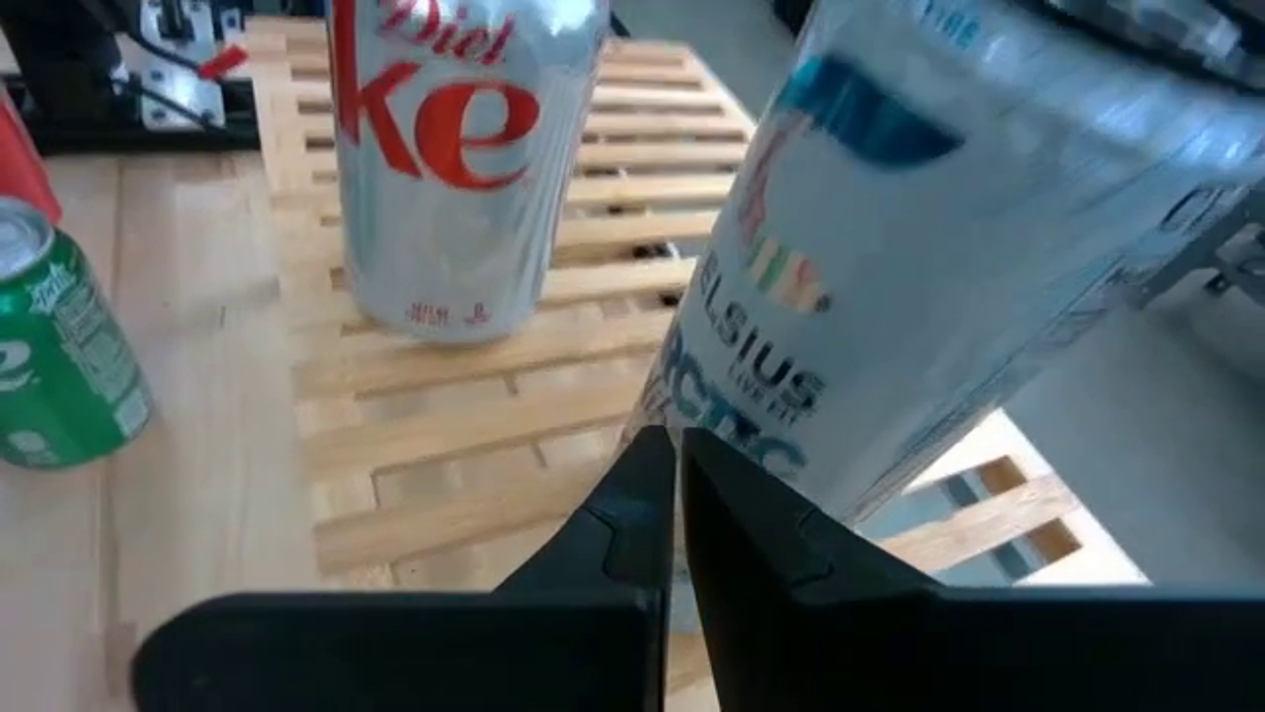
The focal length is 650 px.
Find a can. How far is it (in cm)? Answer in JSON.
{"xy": [463, 72], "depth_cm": 13.4}
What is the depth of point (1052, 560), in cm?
21.9
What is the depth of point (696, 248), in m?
0.288
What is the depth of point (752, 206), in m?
0.090
